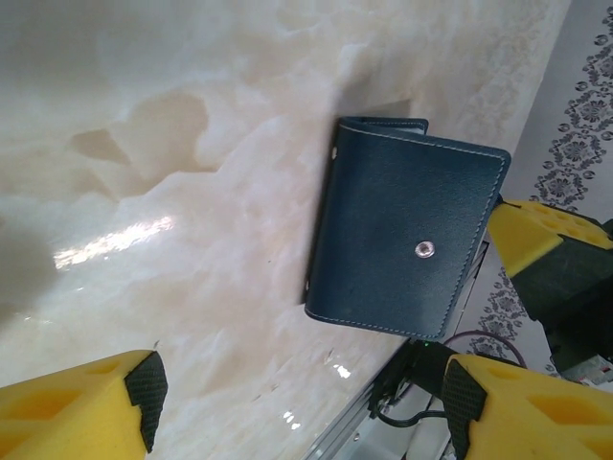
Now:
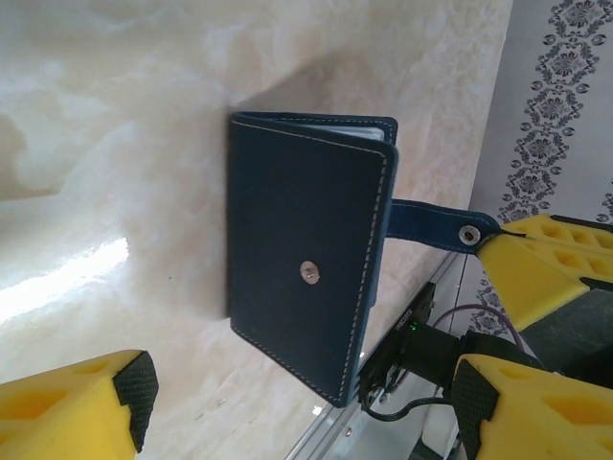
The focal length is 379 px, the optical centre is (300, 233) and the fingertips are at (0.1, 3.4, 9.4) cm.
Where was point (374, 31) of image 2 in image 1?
[452, 60]
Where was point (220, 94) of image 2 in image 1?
[338, 101]
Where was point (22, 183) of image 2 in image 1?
[196, 159]
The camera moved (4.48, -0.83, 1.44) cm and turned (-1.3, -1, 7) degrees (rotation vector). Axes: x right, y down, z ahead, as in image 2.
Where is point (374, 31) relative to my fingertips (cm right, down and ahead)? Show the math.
Match in image 1: (452, 60)
Lens distortion: small
Without the rotation = (452, 60) rotated by (1.3, 1, -7) degrees = (438, 30)
Disparity in x = 438 − 374 = 64 px
Pixels from centre = 438 − 300 = 138 px
Depth = (focal length × move right − pixels from centre × move ahead) / disparity = (379 × 4.48 − 138 × 1.44) / 64 = (1697.92 − 198.72) / 64 = 1499.2 / 64 = 23.4 cm
Right of the camera = (x − centre x) × depth / focal length = (374 − 300) × 23.4 / 379 = 4.6 cm
Down from the camera = (y − centre y) × depth / focal length = (31 − 233) × 23.4 / 379 = -12.5 cm
From the fingertips = (right, down, depth) − fingertips = (4.6, -12.5, 23.4) − (0.1, 3.4, 9.4) = (4.5, -15.9, 14.0) cm
If I closed now, would that point be between the fingertips? no
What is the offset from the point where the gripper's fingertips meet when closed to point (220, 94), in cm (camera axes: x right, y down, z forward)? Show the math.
Match in image 1: (338, 101)
Lens distortion: small
Without the rotation = (338, 101) rotated by (1.3, 1, -7) degrees = (328, 87)
Disparity in x = 328 − 220 = 108 px
Pixels from centre = 328 − 300 = 28 px
Depth = (focal length × move right − pixels from centre × move ahead) / disparity = (379 × 4.48 − 28 × 1.44) / 108 = (1697.92 − 40.32) / 108 = 1657.6 / 108 = 15.3 cm
Right of the camera = (x − centre x) × depth / focal length = (220 − 300) × 15.3 / 379 = -3.2 cm
Down from the camera = (y − centre y) × depth / focal length = (94 − 233) × 15.3 / 379 = -5.6 cm
From the fingertips = (right, down, depth) − fingertips = (-3.2, -5.6, 15.3) − (0.1, 3.4, 9.4) = (-3.3, -9.0, 5.9) cm
If I closed now, would that point be between the fingertips? no
